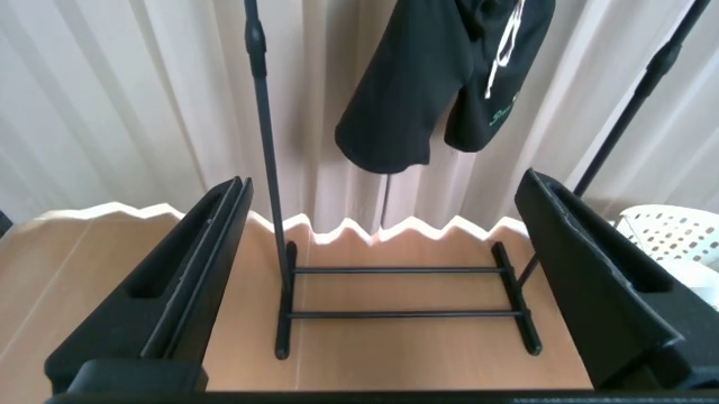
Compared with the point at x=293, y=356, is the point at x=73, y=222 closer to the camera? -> no
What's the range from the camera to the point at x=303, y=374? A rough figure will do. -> 1043 millimeters
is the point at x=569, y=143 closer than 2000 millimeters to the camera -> yes
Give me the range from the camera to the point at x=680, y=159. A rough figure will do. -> 1200 millimeters
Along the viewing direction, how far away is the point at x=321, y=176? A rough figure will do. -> 1175 millimeters
